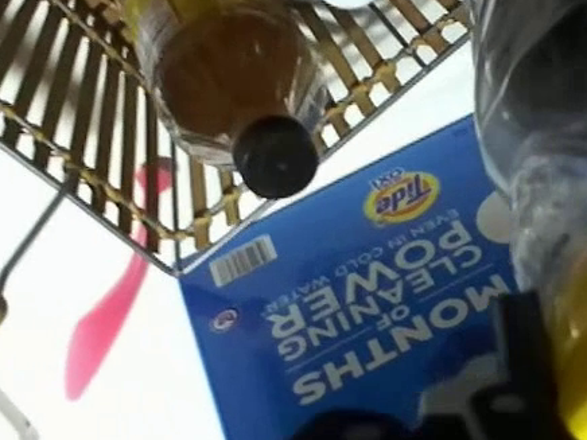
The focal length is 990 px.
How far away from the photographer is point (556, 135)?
182mm

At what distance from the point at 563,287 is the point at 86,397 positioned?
56.2 centimetres

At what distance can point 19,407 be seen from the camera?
0.674m

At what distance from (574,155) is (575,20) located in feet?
0.119

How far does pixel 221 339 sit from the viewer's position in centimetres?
55.9

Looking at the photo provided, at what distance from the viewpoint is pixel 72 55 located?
1.682 feet

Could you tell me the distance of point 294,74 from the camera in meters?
0.411

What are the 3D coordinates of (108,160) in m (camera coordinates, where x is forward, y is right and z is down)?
(0.505, -0.087, -0.029)

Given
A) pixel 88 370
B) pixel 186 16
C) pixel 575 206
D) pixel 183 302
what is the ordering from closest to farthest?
pixel 575 206, pixel 186 16, pixel 183 302, pixel 88 370

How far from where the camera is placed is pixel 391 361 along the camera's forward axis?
0.490 metres

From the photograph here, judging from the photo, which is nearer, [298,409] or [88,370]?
[298,409]

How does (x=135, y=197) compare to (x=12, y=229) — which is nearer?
(x=135, y=197)

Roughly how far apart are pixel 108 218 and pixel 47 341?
17.0cm

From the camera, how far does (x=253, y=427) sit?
50.0 centimetres

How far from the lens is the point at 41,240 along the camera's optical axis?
609 mm

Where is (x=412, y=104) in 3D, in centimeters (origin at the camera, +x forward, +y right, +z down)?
(60.6, 7.4, -7.1)

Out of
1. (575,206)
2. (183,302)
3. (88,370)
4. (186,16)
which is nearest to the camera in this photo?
(575,206)

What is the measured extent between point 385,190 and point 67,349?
0.222m

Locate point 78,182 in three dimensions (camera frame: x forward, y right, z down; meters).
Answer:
(0.482, -0.096, -0.017)

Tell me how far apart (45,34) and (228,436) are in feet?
0.702

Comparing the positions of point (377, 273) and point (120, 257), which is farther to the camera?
point (120, 257)

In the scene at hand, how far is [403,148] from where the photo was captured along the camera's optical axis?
622 millimetres

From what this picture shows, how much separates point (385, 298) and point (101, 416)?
250 mm
